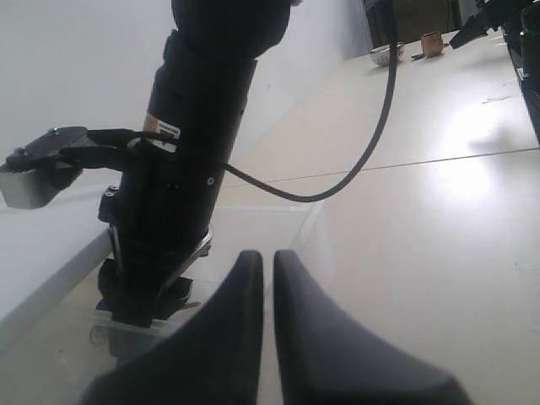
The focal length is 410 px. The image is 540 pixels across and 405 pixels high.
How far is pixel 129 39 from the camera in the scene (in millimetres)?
784

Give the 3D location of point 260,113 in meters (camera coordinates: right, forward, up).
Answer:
(-0.025, 1.274, 0.216)

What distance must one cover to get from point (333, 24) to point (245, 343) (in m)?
2.08

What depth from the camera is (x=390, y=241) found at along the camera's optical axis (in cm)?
59.5

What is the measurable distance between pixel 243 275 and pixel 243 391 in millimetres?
49

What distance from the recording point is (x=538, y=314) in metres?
0.41

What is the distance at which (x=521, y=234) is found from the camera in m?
0.53

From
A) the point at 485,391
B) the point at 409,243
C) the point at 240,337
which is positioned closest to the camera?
the point at 240,337

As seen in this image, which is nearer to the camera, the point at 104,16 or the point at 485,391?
the point at 485,391

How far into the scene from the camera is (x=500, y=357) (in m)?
0.38

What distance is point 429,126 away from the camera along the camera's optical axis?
950 millimetres

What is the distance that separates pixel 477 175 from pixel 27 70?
713mm

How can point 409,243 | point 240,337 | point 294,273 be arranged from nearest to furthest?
point 240,337 < point 294,273 < point 409,243

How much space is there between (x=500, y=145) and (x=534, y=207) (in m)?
0.23

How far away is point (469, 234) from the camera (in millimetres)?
554

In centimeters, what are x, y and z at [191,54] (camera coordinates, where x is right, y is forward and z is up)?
(-5.7, 30.6, 9.5)

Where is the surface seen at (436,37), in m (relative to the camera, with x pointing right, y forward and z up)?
(0.679, 1.693, 0.591)

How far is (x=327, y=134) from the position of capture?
1.11 m

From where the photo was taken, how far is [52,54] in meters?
0.65

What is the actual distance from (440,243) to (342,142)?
0.51m

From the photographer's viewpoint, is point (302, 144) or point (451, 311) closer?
point (451, 311)

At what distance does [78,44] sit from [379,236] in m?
0.57
